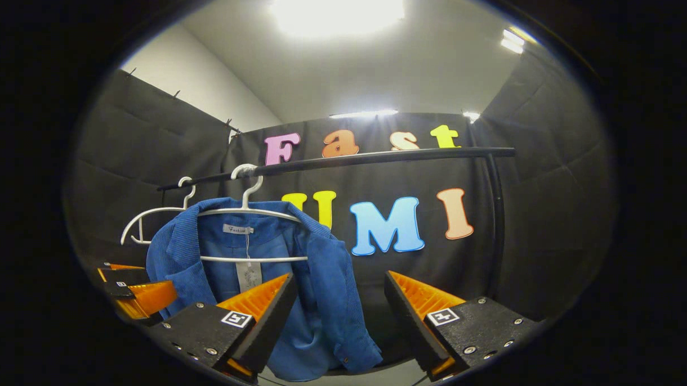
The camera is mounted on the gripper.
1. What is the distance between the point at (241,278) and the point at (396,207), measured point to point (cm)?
75.8 centimeters
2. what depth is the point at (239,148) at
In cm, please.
112.5 centimeters
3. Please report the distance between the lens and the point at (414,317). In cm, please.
7.0 centimeters
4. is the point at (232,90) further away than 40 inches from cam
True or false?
True
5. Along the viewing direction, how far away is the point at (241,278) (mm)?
237 millimeters
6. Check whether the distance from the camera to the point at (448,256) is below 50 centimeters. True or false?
False
